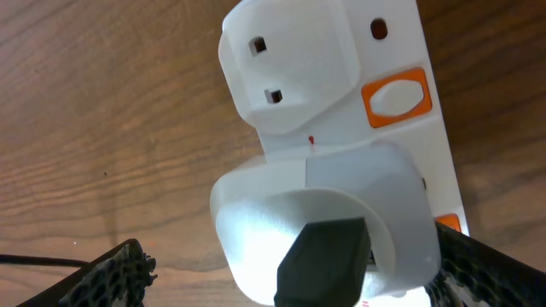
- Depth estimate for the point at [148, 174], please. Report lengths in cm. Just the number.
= 17.6
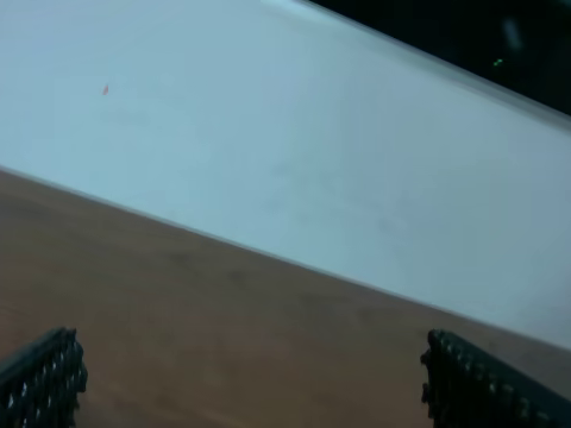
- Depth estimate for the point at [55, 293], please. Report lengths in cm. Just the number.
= 37.4
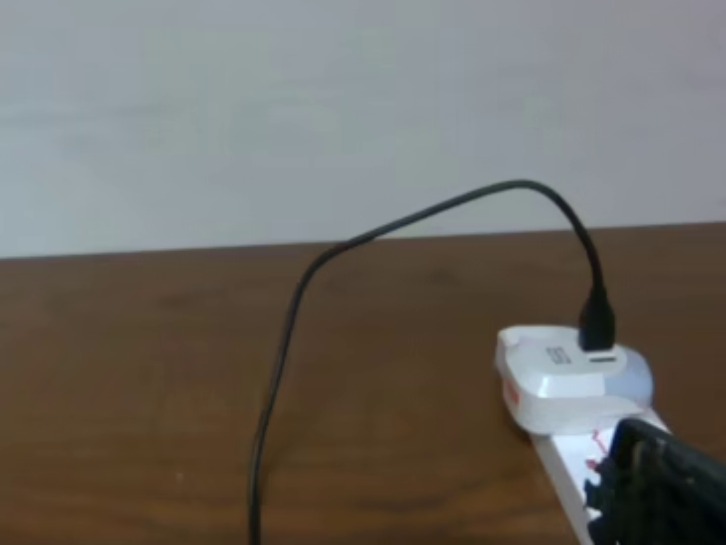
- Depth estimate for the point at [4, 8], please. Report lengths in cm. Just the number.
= 52.1
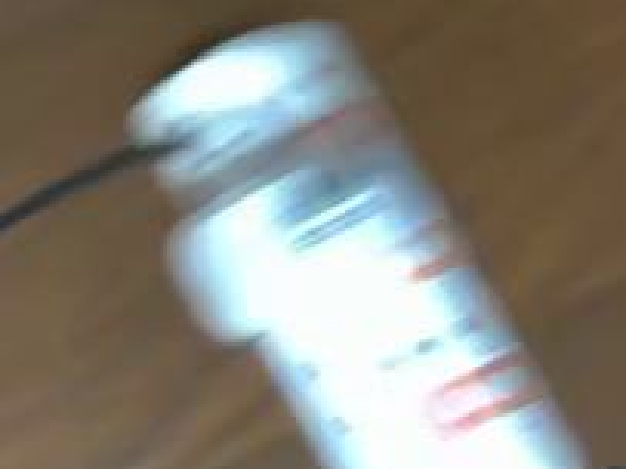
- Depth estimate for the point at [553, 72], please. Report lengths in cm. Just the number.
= 43.7
